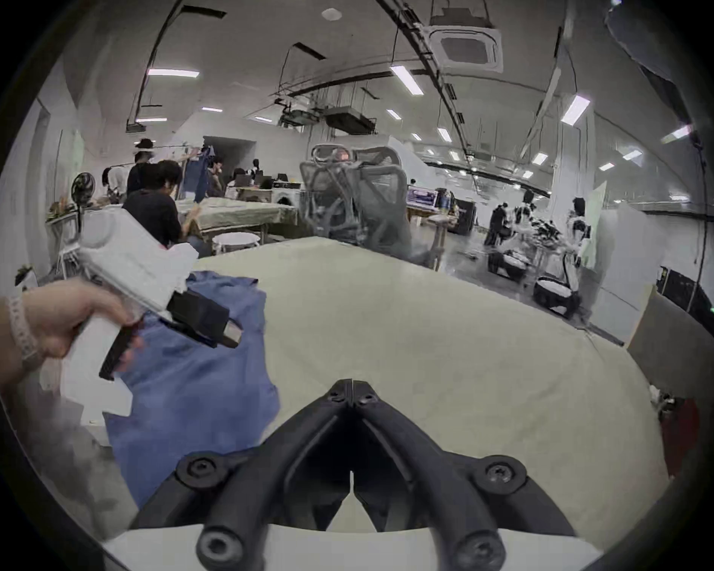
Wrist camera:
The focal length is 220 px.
The distance between the lens and the spot at 362,103 is 5.530 m.
Looking at the spot at 527,167 and the spot at 358,252, the camera sits closer to the spot at 358,252.
The 3D distance between the spot at 168,292 and the spot at 527,167 comes to 8.679 m.
Between the spot at 317,270 and the spot at 292,107, the one closer to the camera is the spot at 317,270.
The distance between the camera and the spot at 232,387 comes out to 0.276 m.
The spot at 168,292 sits 0.175 m from the camera.
